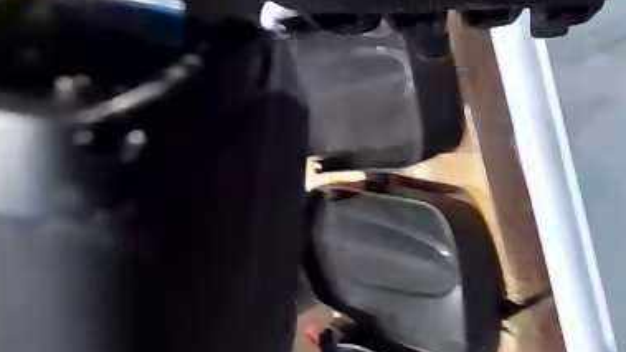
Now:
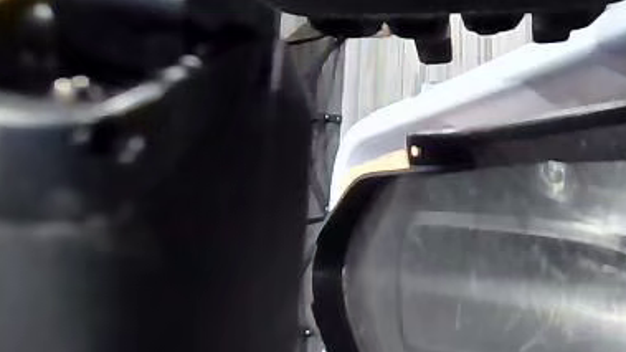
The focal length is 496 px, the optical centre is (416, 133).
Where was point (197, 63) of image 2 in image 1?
on the gripper
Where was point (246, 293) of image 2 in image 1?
on the gripper
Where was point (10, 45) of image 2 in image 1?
on the gripper
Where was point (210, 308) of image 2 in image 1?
on the gripper
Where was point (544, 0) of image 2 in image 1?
on the gripper
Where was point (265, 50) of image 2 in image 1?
on the gripper
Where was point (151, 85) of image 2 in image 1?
on the gripper
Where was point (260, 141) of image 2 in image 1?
on the gripper
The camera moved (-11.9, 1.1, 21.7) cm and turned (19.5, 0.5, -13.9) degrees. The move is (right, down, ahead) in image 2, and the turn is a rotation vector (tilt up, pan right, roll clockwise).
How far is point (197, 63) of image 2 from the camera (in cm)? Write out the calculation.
Match in image 1: it moves with the camera, so can't triangulate
Estimated depth ~ 5.2 cm
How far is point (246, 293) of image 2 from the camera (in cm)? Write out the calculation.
Match in image 1: it moves with the camera, so can't triangulate
Estimated depth ~ 6.2 cm
